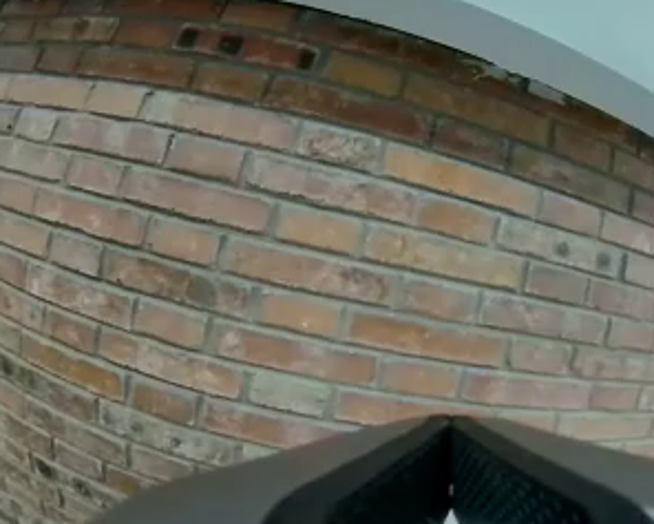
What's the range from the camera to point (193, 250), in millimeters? 454 millimeters.
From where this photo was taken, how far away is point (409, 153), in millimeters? 419 millimeters.
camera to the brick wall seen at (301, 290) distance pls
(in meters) 0.438 meters.
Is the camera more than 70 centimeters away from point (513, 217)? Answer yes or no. No.
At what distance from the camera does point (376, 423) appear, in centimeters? 43.2 centimeters.
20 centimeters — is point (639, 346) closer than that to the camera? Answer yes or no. No.
